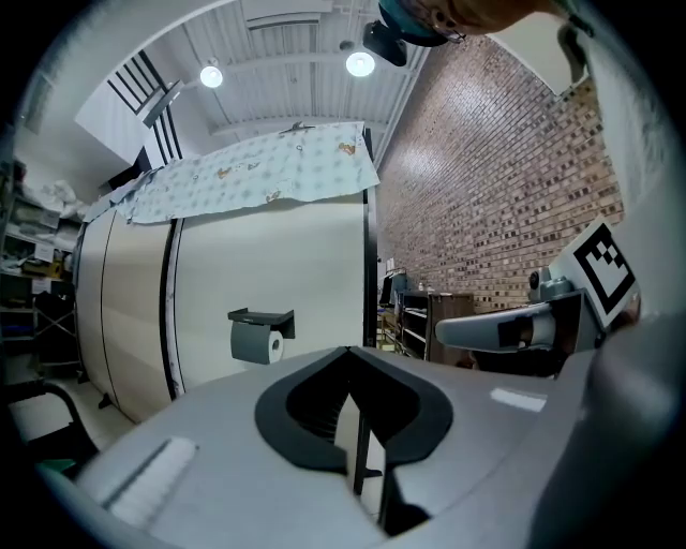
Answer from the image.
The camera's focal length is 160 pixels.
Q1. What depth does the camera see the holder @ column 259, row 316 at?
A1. 16 inches

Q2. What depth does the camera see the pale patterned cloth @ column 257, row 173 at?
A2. 21 inches

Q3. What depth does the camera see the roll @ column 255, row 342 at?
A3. 15 inches

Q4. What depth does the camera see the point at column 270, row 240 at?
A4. 21 inches

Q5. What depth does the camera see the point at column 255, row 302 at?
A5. 20 inches

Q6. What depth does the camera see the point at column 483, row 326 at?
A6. 4 inches

